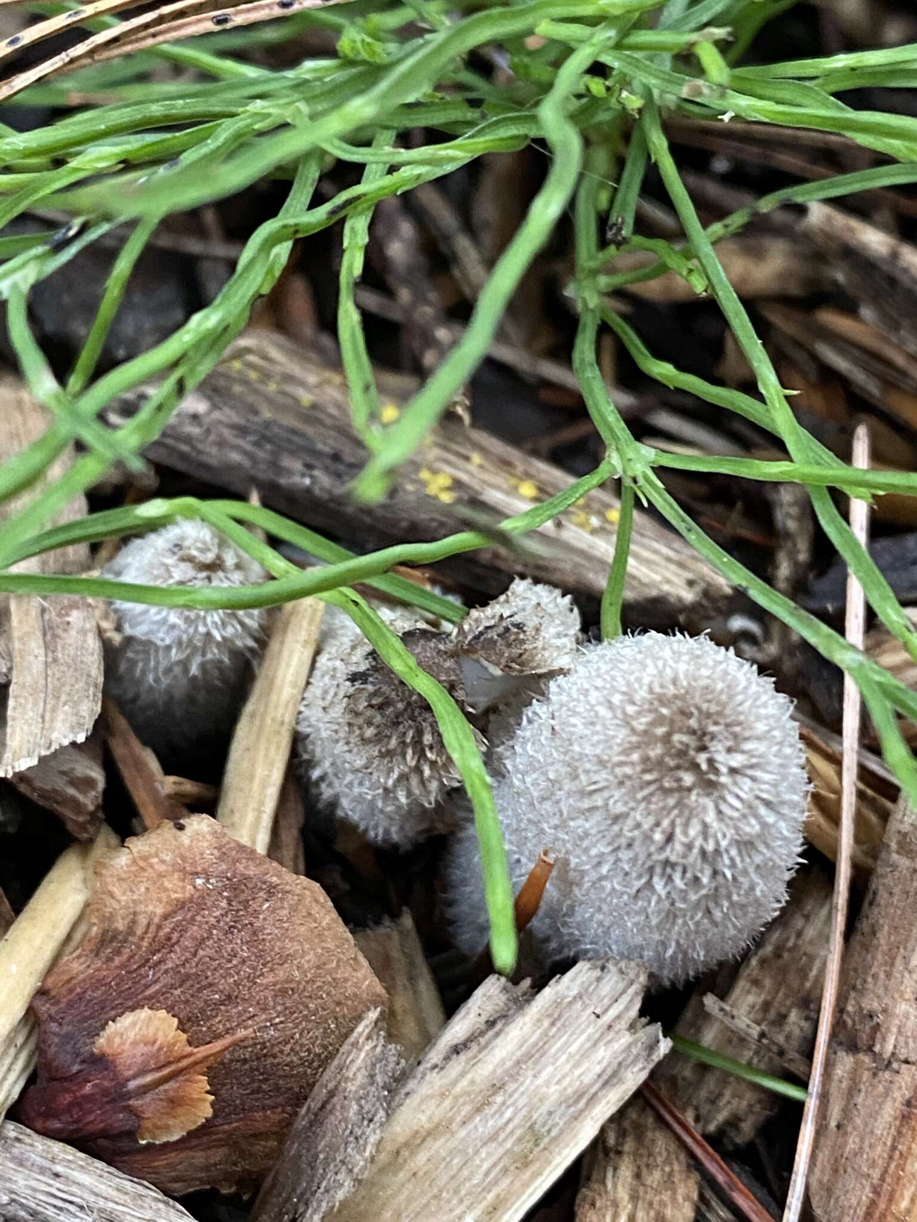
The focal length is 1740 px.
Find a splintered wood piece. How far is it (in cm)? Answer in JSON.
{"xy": [467, 473], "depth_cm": 12.5}
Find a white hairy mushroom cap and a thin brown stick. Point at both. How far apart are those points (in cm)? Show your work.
White hairy mushroom cap: at (648, 808), depth: about 9.6 cm
Thin brown stick: at (138, 769), depth: about 11.2 cm
Gap across the image: about 3.1 cm
Depth gap = 11.2 - 9.6 = 1.6 cm
Distance = sqrt(gap across the image^2 + depth gap^2) = sqrt(3.1^2 + 1.6^2) = 3.5 cm
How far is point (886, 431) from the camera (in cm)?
12.9
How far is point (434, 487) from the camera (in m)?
0.12
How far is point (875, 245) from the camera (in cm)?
12.4
